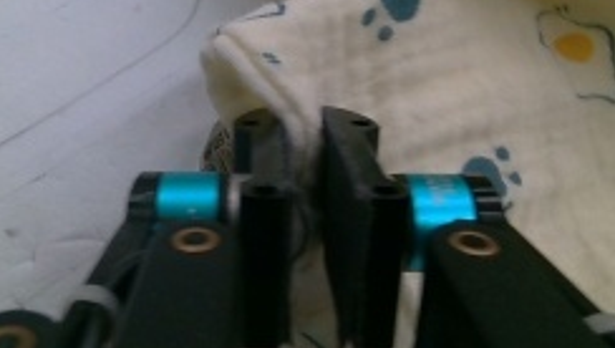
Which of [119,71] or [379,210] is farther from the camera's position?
[119,71]

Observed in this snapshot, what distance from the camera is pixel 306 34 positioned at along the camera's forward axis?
0.369 feet

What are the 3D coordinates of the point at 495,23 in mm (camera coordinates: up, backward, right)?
(38, -140, 47)

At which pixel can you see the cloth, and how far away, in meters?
(520, 79), 0.134 meters

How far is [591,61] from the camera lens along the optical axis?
144 millimetres

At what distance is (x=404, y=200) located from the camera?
77mm

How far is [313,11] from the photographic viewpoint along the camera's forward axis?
0.115 metres

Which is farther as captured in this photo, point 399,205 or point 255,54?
point 255,54

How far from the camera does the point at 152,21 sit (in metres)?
0.133

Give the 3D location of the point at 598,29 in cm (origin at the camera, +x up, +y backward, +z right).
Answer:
(3.8, -14.8, 7.5)

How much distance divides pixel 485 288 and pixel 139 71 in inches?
3.69

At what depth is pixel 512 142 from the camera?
0.407 ft

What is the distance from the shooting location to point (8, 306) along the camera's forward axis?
0.100 meters

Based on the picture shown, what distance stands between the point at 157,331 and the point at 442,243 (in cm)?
3.7

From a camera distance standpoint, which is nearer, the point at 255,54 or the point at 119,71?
the point at 255,54

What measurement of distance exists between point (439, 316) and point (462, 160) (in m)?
0.056

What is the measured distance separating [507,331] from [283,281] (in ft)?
0.099

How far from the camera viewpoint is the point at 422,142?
117mm
